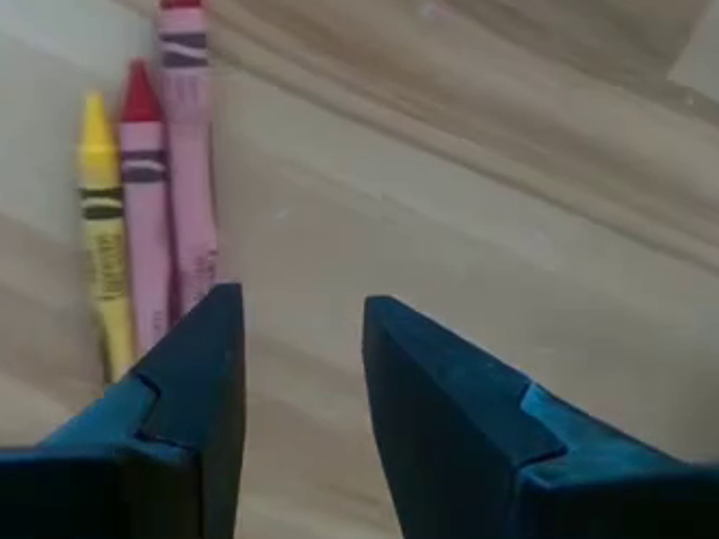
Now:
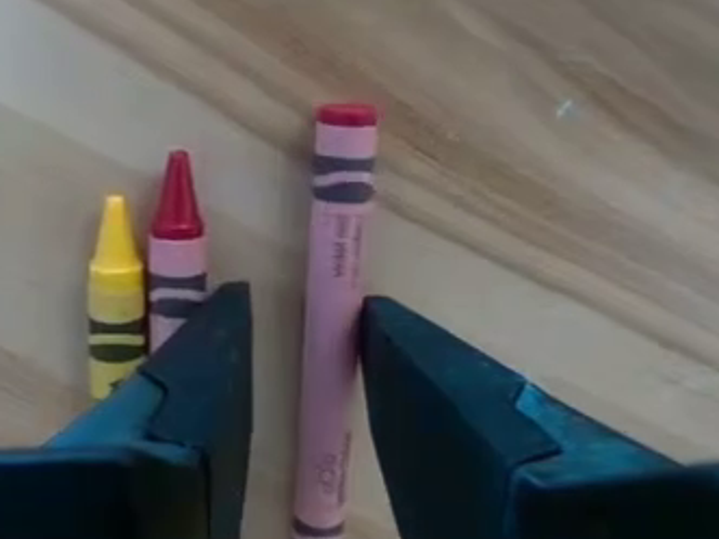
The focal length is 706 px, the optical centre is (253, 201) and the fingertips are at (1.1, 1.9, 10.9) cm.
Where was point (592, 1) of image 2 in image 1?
out of view
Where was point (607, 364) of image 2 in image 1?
[485, 213]
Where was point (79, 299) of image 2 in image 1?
[69, 173]
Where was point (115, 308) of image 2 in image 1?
[97, 178]
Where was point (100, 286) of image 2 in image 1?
[85, 162]
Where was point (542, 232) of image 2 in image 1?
[417, 106]
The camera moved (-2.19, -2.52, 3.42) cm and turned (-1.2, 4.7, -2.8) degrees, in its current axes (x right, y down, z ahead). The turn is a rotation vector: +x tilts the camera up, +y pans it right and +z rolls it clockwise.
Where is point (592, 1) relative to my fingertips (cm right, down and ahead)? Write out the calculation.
Match in image 1: out of view, so can't triangulate
Depth: about 10.0 cm
Right of the camera = (x - centre x) * depth / focal length = (592 - 253) * 10.0 / 706 = 4.8 cm
Down from the camera = (y - centre y) * depth / focal length = (1 - 201) * 10.0 / 706 = -2.8 cm
Offset = (right, down, depth) - fingertips = (4.8, -2.8, 10.0) - (1.1, 1.9, 10.9) = (3.7, -4.7, -0.9) cm
Between the fingers? no
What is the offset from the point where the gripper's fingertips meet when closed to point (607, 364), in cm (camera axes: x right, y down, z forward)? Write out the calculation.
Match in image 1: (485, 213)
Lens distortion: small
Without the rotation = (485, 213) rotated by (1.2, -4.7, 2.8) degrees = (422, 208)
Parallax in x = 422 - 607 = -185 px
Pixels from centre = 422 - 253 = 169 px
Depth = (focal length * move right - pixels from centre * move ahead) / parallax = (706 * (-2.19) - 169 * 3.42) / (-185) = (-1546.14 - 577.98) / (-185) = -2124.12 / (-185) = 11.5 cm
Right of the camera = (x - centre x) * depth / focal length = (607 - 253) * 11.5 / 706 = 5.8 cm
Down from the camera = (y - centre y) * depth / focal length = (364 - 201) * 11.5 / 706 = 2.7 cm
Offset = (right, down, depth) - fingertips = (5.8, 2.7, 11.5) - (1.1, 1.9, 10.9) = (4.7, 0.8, 0.6) cm
Between the fingers? maybe
